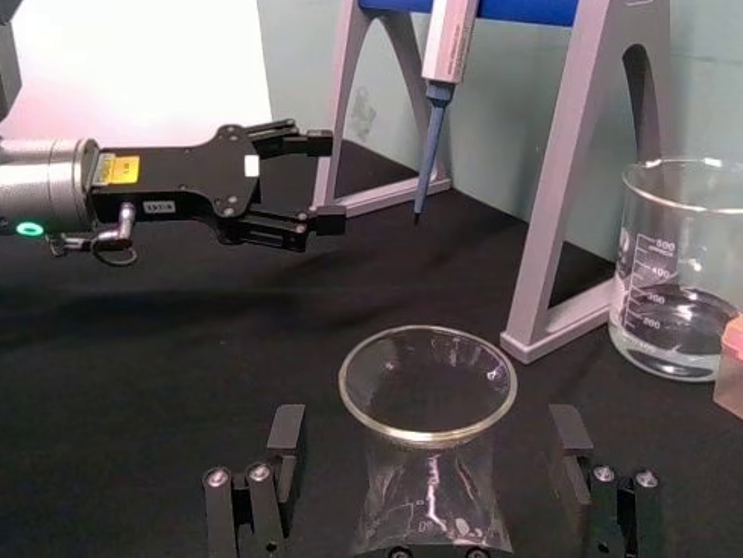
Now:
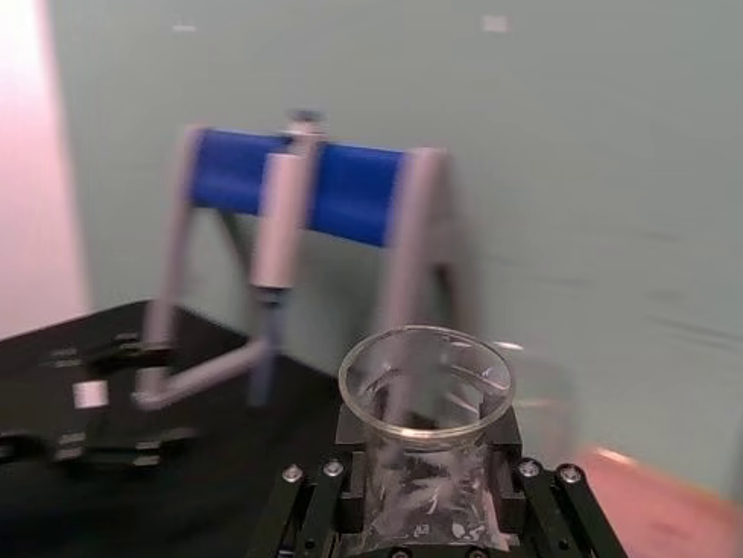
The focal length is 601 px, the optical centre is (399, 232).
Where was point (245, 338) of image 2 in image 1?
[415, 171]
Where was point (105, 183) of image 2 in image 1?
[289, 22]
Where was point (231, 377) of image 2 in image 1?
[399, 203]
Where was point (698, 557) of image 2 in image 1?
out of view
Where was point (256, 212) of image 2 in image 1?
[427, 7]
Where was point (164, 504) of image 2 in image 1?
[326, 296]
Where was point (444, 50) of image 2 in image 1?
out of view
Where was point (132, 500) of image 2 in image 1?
[298, 291]
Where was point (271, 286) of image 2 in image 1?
[436, 78]
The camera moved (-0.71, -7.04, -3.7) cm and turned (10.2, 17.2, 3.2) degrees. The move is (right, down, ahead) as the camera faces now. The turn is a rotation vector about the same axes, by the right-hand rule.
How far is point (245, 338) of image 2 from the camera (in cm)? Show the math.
In image 1: (415, 171)
Lens distortion: small
Without the rotation = (415, 171) rotated by (-10.2, -17.2, -3.2) degrees = (230, 283)
Disparity in y = 283 - 338 = -55 px
Pixels from centre = 283 - 232 = 51 px
Depth = (focal length * move down - pixels from centre * move ahead) / disparity = (601 * (-7.04) - 51 * (-3.7)) / (-55) = (-4231.04 - (-188.7)) / (-55) = -4042.34 / (-55) = 73.5 cm
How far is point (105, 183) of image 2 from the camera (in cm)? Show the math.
In image 1: (289, 22)
Lens distortion: small
Without the rotation = (289, 22) rotated by (-10.2, -17.2, -3.2) degrees = (85, 133)
Disparity in y = 133 - 183 = -50 px
Pixels from centre = 133 - 232 = -99 px
Depth = (focal length * move down - pixels from centre * move ahead) / disparity = (601 * (-7.04) - (-99) * (-3.7)) / (-50) = (-4231.04 - 366.3) / (-50) = -4597.34 / (-50) = 91.9 cm
